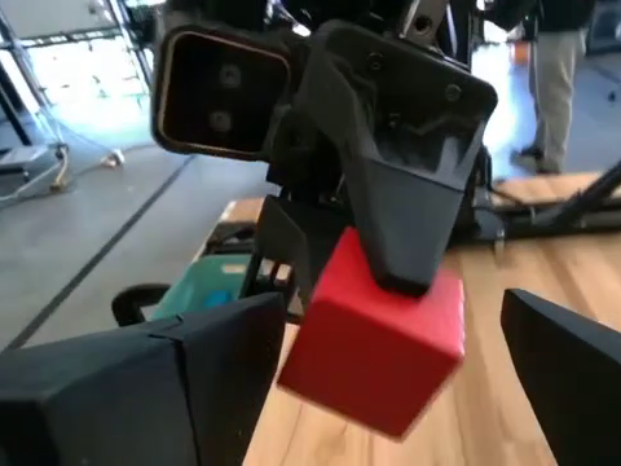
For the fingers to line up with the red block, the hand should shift 0.5cm to the left.
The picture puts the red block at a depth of 8.1cm.
